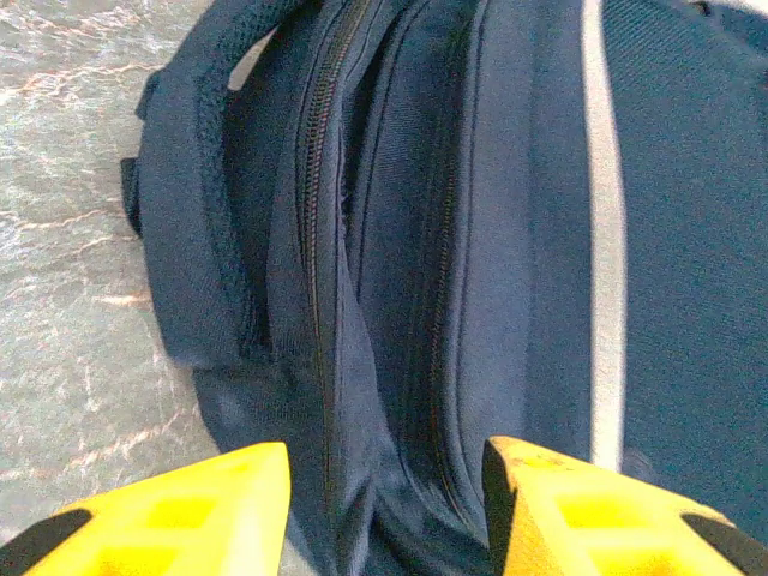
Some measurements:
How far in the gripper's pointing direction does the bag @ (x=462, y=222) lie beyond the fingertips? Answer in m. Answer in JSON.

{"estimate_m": 0.070}

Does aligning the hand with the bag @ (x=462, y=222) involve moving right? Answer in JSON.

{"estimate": true}

